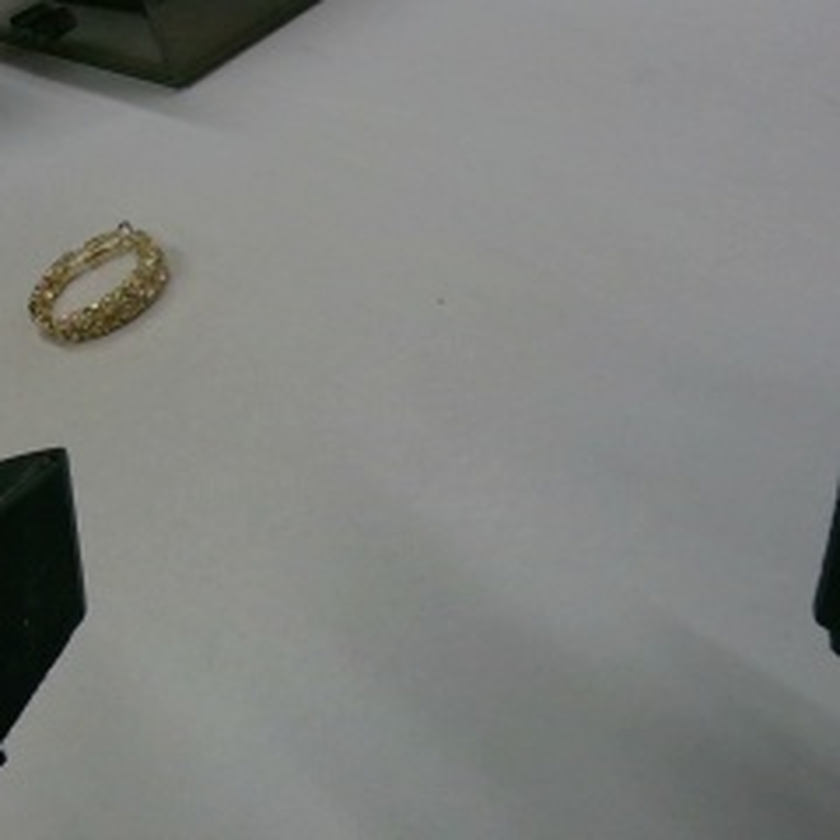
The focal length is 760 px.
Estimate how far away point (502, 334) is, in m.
0.184
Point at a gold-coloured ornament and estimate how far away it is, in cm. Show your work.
Location: (92, 323)
Edge pixels: (35, 323), (159, 252)
Size in the image = √((159 - 35)² + (323 - 252)²) = 143 px
Real size ≈ 4.3 cm
Distance = focal length × real size / size in the image = 760 × 4.3 / 143 = 22.9 cm
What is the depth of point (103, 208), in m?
0.277
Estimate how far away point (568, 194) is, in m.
0.216
